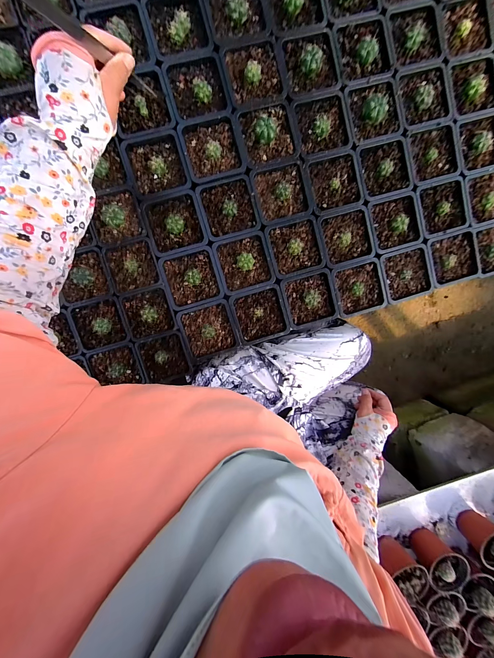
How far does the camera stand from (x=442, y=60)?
0.443 meters

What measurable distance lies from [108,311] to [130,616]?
41.7 centimetres

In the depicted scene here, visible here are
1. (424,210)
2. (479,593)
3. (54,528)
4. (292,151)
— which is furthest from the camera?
(479,593)

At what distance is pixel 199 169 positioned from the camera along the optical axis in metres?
0.427

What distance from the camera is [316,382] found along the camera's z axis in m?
0.507

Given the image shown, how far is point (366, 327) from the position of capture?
0.966m

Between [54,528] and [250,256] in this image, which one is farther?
[250,256]

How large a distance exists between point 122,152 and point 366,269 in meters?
0.481

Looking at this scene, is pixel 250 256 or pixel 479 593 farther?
pixel 479 593

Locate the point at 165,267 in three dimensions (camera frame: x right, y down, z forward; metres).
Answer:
(-0.147, -0.111, 0.439)

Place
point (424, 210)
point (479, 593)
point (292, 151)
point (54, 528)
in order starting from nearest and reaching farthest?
point (54, 528) → point (292, 151) → point (424, 210) → point (479, 593)

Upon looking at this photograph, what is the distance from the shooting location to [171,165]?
16.88 inches

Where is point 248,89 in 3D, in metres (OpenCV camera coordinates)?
(0.003, -0.411, 0.418)

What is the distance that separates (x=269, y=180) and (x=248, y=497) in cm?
47.5

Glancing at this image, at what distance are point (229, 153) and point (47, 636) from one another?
1.790 feet

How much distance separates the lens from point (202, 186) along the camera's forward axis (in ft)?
1.390

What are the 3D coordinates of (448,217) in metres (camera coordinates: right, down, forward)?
(0.397, -0.220, 0.479)

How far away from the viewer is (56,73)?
0.250 m

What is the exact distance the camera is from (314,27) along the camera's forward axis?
0.420 m

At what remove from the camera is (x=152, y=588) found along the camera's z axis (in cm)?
11.8

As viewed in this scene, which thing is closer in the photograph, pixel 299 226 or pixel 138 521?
pixel 138 521

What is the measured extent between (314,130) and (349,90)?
10.3 cm

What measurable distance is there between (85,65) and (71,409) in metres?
0.346
